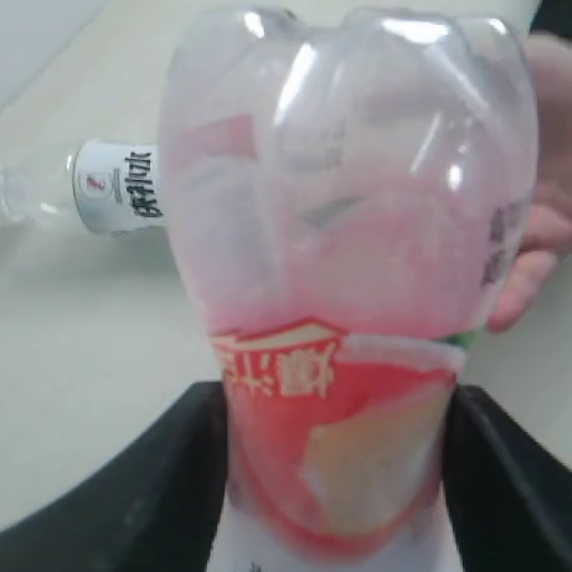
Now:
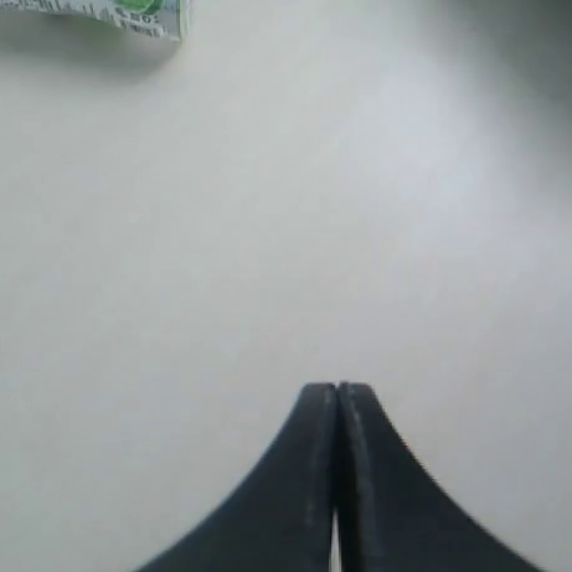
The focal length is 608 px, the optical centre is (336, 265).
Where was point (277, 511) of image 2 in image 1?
on the gripper
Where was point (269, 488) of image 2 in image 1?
on the gripper
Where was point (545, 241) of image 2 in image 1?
out of view
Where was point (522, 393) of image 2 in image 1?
out of view
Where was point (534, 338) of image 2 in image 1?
out of view
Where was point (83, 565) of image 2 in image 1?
out of view
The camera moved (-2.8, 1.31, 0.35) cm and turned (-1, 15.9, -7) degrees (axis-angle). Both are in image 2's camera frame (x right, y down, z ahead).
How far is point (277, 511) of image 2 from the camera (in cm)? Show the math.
Match in image 1: it moves with the camera, so can't triangulate
Depth ~ 7.3 cm
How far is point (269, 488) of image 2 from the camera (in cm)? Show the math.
Match in image 1: it moves with the camera, so can't triangulate
Depth ~ 7.9 cm
